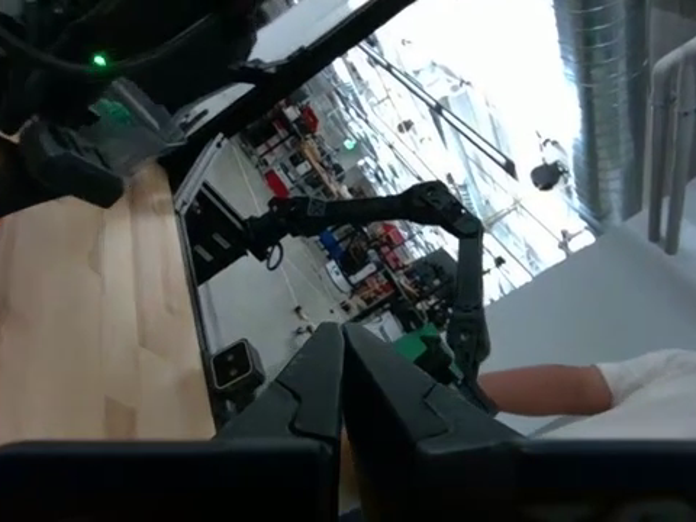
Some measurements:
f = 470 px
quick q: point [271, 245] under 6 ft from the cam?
yes
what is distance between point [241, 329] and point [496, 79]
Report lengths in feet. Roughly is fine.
Measured in 3D, the distance from point [241, 329] to point [496, 79] is 9 ft.
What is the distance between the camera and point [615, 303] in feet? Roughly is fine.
The camera is separated from point [615, 303] by 11 ft.
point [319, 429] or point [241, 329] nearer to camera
In this photo, of point [319, 429] and point [241, 329], the one closer to the camera is point [319, 429].
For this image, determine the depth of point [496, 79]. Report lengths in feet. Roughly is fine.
The picture puts point [496, 79] at a depth of 13 ft.
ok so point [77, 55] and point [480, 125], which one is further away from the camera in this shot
Out of point [77, 55] and point [480, 125], the one further from the camera is point [480, 125].
